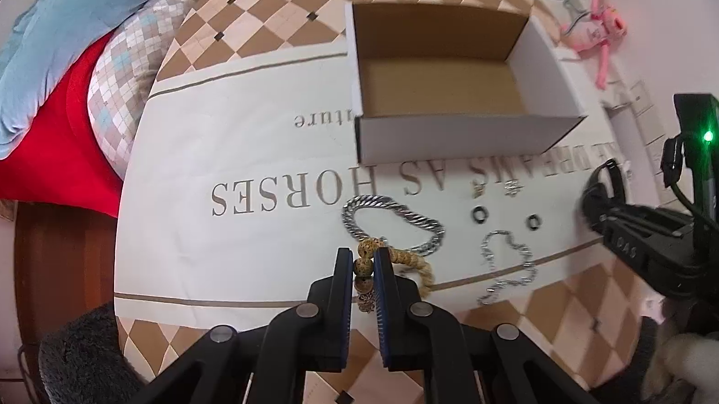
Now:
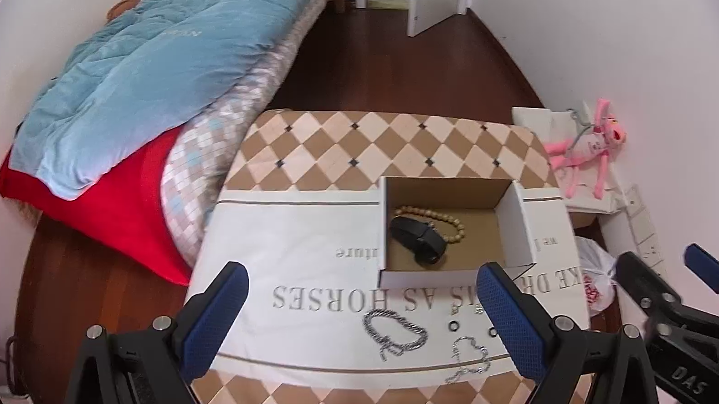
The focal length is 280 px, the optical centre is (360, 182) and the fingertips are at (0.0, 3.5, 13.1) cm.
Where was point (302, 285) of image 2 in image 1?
[249, 175]
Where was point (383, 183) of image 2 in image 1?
[349, 12]
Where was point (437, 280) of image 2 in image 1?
[447, 133]
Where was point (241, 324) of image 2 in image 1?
[173, 251]
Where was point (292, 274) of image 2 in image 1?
[236, 163]
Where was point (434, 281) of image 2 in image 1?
[443, 137]
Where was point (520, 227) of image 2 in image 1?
[552, 71]
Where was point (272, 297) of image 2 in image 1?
[210, 201]
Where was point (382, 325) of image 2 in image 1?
[371, 221]
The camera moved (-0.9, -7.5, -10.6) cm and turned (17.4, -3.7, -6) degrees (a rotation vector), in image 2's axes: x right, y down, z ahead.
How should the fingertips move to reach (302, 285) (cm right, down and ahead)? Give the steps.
Same point in image 1: (249, 175)
Lens distortion: small
Corrected for the turn = (249, 175) rotated by (-17.4, 3.7, 6) degrees = (263, 250)
Disparity in x = 263 - 302 = -39 px
Pixels from centre = 263 - 360 = -97 px
Depth = (focal length * move right - pixels from centre * move ahead) / disparity = (280 * (-0.9) - (-97) * (-10.6)) / (-39) = (-252 - 1028.2) / (-39) = -1280.2 / (-39) = 32.8 cm
Right of the camera ≈ -7.3 cm
Down from the camera ≈ 12.8 cm
Offset = (right, down, depth) - fingertips = (-7.3, 12.8, 32.8) - (0.0, 3.5, 13.1) = (-7.3, 9.3, 19.7) cm
If I closed now, would that point be between the fingertips? no
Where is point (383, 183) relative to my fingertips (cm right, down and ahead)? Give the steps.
Same point in image 1: (349, 12)
Lens distortion: too large to triangulate
Depth ≈ 33.1 cm
Right of the camera = (x - centre x) * depth / focal length = (383 - 360) * 33.1 / 280 = 2.7 cm
Down from the camera = (y - centre y) * depth / focal length = (183 - 182) * 33.1 / 280 = 0.1 cm
Offset = (right, down, depth) - fingertips = (2.7, 0.1, 33.1) - (0.0, 3.5, 13.1) = (2.7, -3.4, 20.0) cm
If I closed now, would that point be between the fingertips? no
